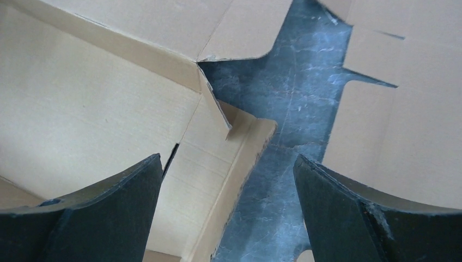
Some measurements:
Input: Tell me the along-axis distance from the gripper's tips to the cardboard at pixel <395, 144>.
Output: Approx. 6 centimeters
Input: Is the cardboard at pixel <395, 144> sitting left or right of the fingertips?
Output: Right
